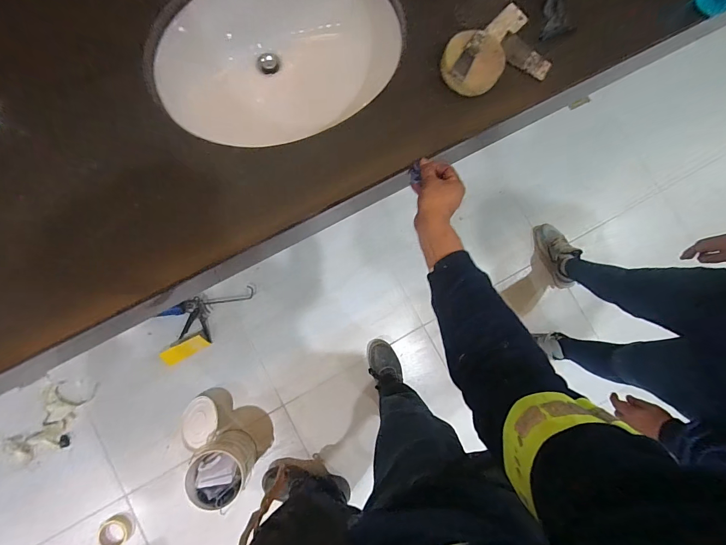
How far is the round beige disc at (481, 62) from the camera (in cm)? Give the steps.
Endpoints: (472, 29), (472, 97)
Physical span ≈ 11.5 cm
Span in pixels = 97 - 29 = 68 px
Focal length ≈ 350 px
Depth = focal length · physical span / span in pixels = 350 · 11.5 / 68 = 59.2 cm
